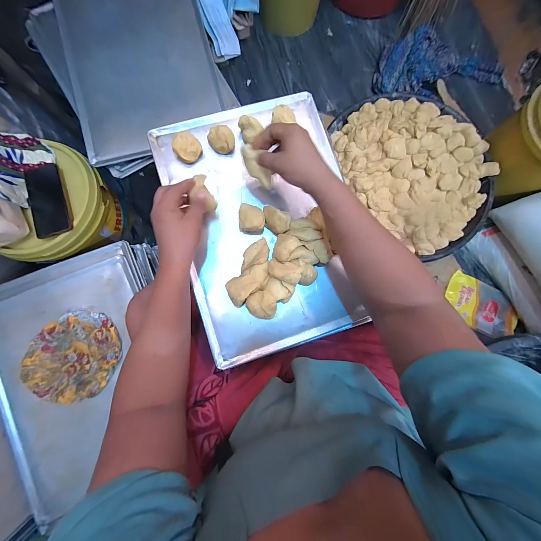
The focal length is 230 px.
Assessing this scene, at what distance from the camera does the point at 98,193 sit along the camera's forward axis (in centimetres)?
54.4

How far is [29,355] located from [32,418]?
139mm

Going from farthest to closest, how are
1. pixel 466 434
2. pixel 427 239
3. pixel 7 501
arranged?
pixel 427 239
pixel 7 501
pixel 466 434

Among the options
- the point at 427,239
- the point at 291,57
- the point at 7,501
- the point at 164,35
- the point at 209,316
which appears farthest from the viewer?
the point at 291,57

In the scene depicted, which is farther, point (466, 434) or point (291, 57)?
point (291, 57)

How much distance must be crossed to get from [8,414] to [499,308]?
4.530 ft

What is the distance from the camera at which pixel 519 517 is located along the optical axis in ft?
0.456

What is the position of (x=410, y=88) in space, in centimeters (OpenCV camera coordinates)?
(54.6, -71.0, 89.9)

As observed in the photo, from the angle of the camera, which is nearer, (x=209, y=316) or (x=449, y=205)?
(x=209, y=316)

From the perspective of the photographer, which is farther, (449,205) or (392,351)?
(449,205)

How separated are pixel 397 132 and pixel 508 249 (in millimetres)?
516

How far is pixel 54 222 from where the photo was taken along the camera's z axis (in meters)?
0.553

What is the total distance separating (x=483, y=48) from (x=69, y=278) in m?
1.734

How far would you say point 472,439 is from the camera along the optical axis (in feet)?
0.587

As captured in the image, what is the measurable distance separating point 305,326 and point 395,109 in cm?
80.8

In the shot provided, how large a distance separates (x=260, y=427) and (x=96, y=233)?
1.867 ft

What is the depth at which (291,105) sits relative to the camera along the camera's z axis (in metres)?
0.458

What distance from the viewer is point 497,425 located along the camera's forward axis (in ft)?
0.576

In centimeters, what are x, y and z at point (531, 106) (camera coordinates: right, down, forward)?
(70.9, -44.7, 62.8)

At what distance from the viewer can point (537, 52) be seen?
1004 mm

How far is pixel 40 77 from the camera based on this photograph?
669 millimetres

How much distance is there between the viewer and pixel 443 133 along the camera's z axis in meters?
0.719

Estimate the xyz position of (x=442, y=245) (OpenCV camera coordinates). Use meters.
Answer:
(0.521, -0.077, 0.699)
